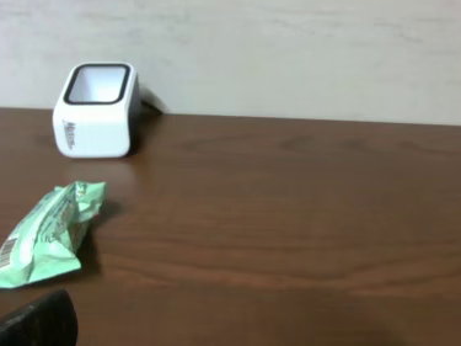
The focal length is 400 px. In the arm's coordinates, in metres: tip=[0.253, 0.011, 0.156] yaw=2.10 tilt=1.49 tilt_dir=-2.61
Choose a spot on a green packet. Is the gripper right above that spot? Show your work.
Green packet: pixel (36, 254)
Going straight down, the gripper lands: below the image
Gap right in the image: about -0.177 m
Gap up in the image: about 0.165 m
Image right, in the arm's axes = (cos(yaw), sin(yaw)) = (cos(2.10), sin(2.10)) = (-0.505, 0.863)
Image up, in the arm's axes = (-sin(yaw), cos(yaw)) = (-0.863, -0.505)
Move = gap right * image right + gap up * image up = -0.177 * (-0.505, 0.863) + 0.165 * (-0.863, -0.505) = (-0.053, -0.236) m
Goal = tip + move = (0.253, 0.011) + (-0.053, -0.236) = (0.200, -0.225) m
Distance to move = sqrt((-0.053)^2 + (-0.236)^2) = 0.242 m
Lined up (within 0.02 m)? 0.242 >= 0.02, so no
